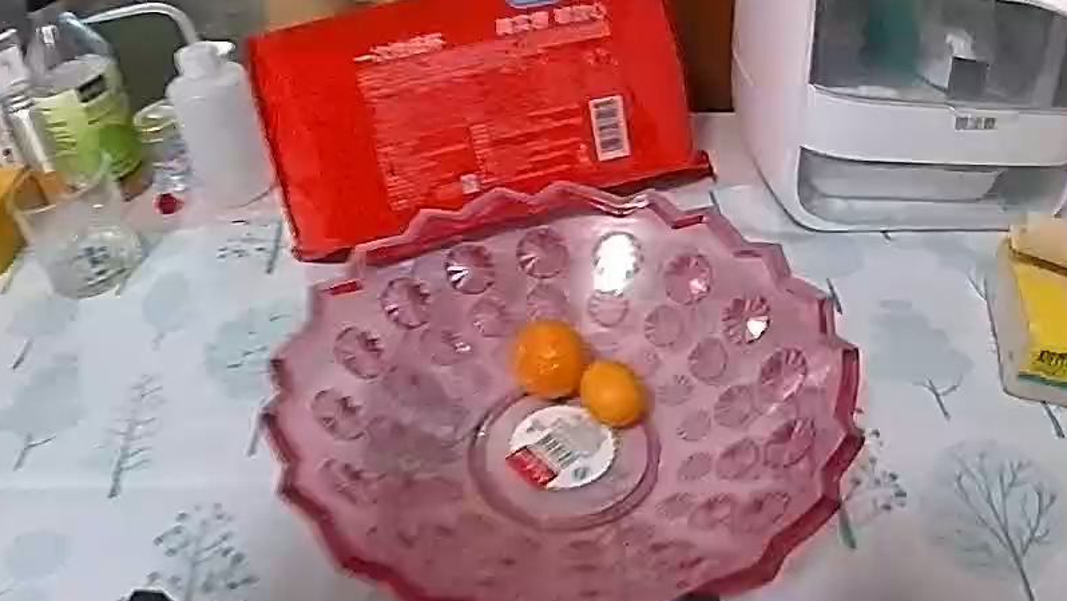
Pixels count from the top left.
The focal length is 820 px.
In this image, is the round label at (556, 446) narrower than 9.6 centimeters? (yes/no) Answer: Yes
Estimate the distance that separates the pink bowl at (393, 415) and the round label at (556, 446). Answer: 8.5 centimeters
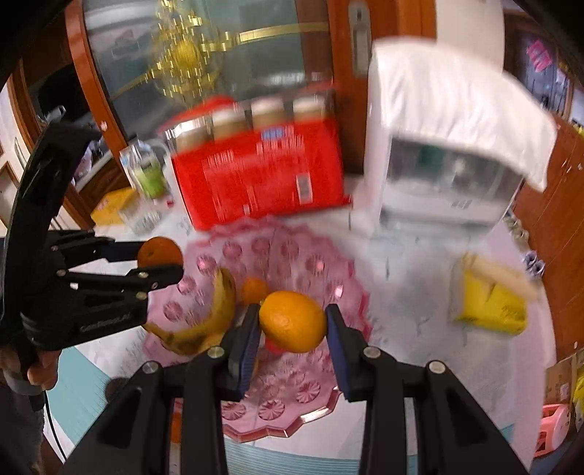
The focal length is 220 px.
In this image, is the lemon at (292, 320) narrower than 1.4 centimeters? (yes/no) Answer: No
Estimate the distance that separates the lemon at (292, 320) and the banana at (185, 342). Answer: 19.1 centimeters
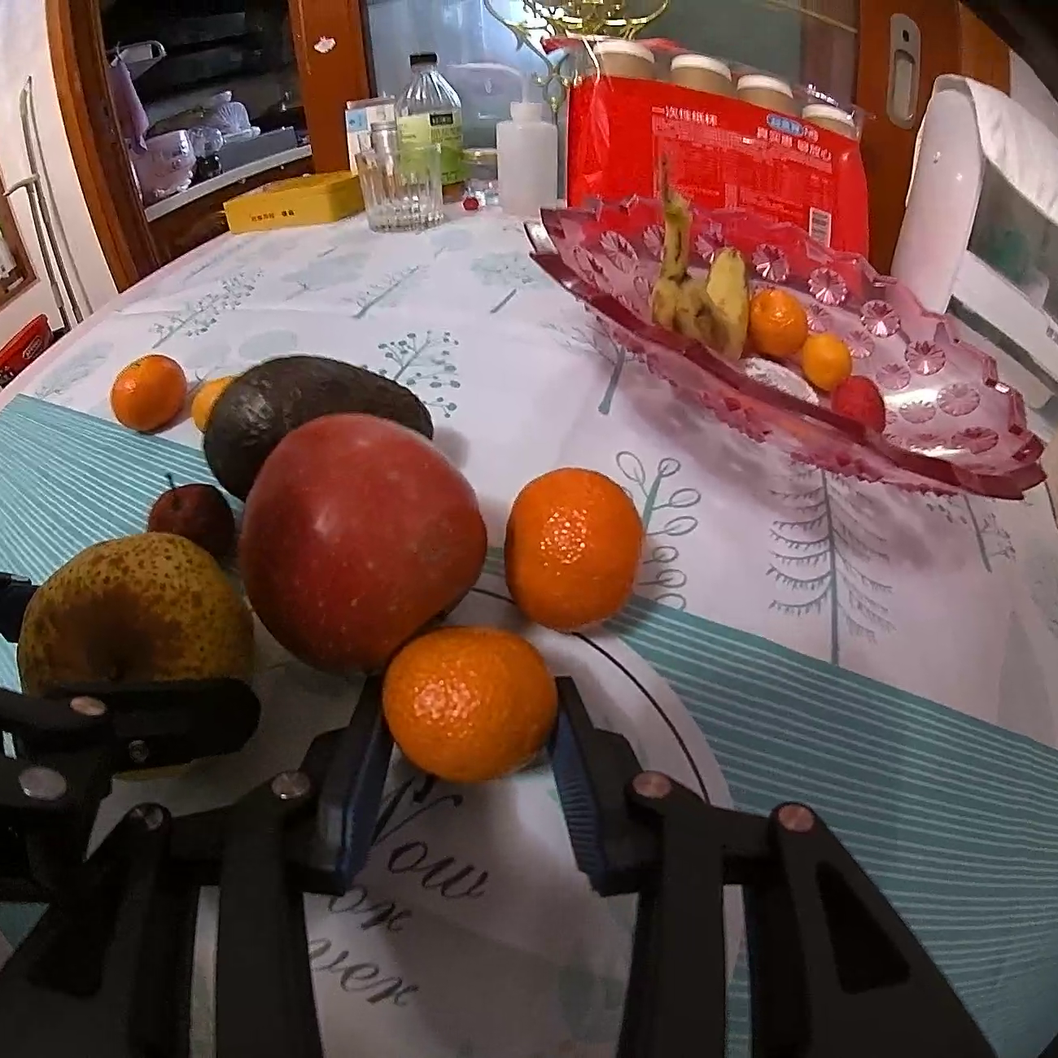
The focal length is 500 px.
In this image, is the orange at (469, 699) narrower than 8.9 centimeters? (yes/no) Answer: Yes
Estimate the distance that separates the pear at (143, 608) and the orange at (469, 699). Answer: 7.5 centimeters
